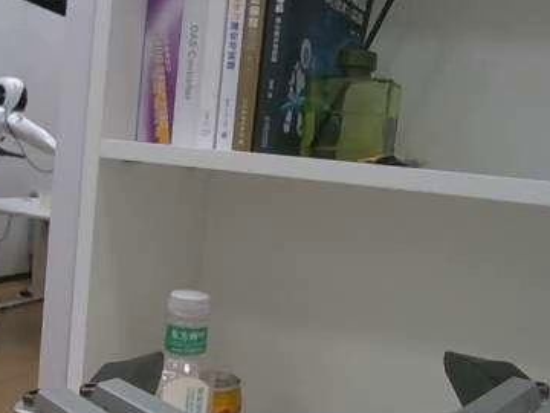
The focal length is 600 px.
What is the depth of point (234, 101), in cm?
58.8
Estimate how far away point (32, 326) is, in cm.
355.9
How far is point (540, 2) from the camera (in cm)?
65.7
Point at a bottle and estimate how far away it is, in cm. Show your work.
Pixel: (188, 308)
Opposite edges: (165, 351), (205, 351)
Size in pixels = 205 - 165 = 40 px
Actual size ≈ 3.9 cm
Distance from the camera = focal length * actual size / size in pixels = 600 * 3.9 / 40 = 58.5 cm
